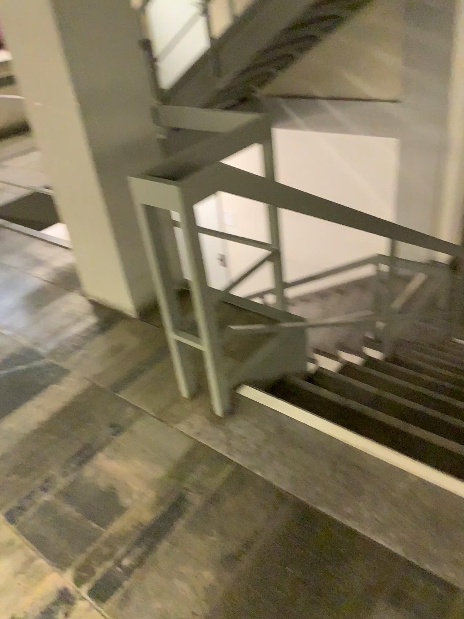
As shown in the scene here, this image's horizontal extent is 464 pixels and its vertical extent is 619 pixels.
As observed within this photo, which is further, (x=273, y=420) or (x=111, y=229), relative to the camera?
(x=111, y=229)

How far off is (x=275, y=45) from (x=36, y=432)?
380 centimetres

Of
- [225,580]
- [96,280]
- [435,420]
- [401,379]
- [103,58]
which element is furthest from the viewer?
[401,379]

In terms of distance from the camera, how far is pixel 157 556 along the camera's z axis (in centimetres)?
147

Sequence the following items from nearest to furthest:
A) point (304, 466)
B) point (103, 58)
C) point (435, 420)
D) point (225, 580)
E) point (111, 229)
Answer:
1. point (225, 580)
2. point (304, 466)
3. point (103, 58)
4. point (435, 420)
5. point (111, 229)

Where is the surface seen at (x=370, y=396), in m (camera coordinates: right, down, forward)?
(0.65, 0.44, 2.39)

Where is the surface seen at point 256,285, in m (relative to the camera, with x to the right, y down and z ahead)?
(0.12, -0.09, 2.50)

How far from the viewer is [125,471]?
1.74 meters

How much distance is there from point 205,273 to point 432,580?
1445 mm

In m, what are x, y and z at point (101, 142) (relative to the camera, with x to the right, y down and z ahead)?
(-0.53, -0.66, 2.12)

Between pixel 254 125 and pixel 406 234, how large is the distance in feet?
4.74

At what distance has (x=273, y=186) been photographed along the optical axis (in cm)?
183

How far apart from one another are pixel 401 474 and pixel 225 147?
48.4 inches

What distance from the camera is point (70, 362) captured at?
7.48 ft

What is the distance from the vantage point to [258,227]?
238cm

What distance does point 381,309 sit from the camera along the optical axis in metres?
3.05

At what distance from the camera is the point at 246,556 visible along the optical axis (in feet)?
4.72

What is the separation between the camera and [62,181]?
7.62ft

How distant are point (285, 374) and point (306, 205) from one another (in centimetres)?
77

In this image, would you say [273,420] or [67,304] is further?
[67,304]

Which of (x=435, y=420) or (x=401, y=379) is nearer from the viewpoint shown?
(x=435, y=420)

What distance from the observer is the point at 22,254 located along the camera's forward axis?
3.33m

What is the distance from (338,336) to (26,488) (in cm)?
167
